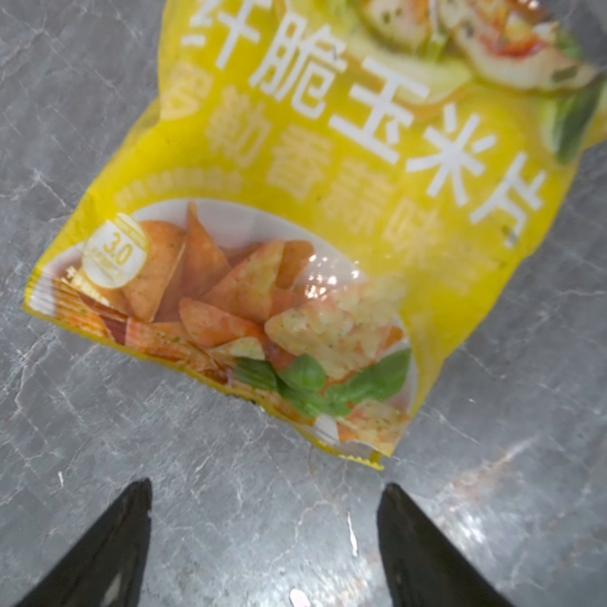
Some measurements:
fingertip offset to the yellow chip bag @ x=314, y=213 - 1.2 cm to the right, 7.0 cm up, 1.5 cm forward.
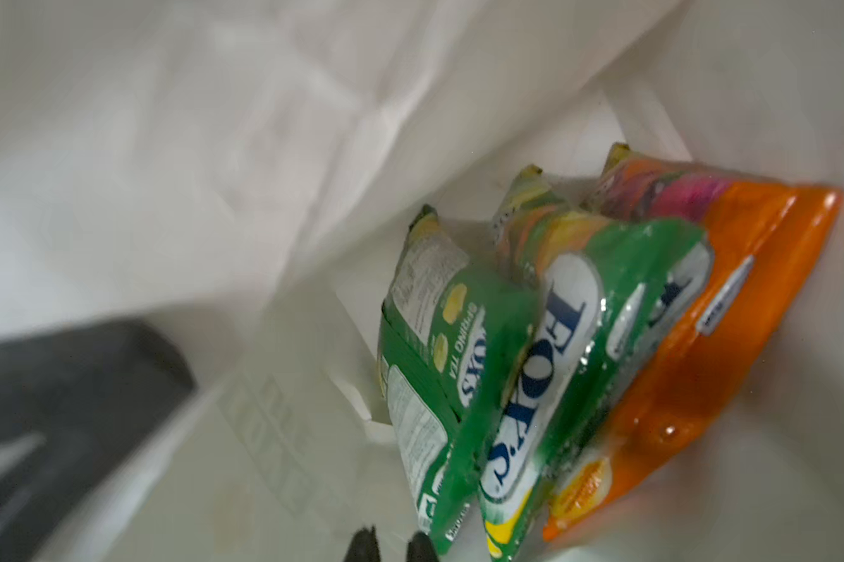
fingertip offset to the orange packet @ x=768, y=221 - 13.1 cm to the right, 4.7 cm up, 7.9 cm forward.
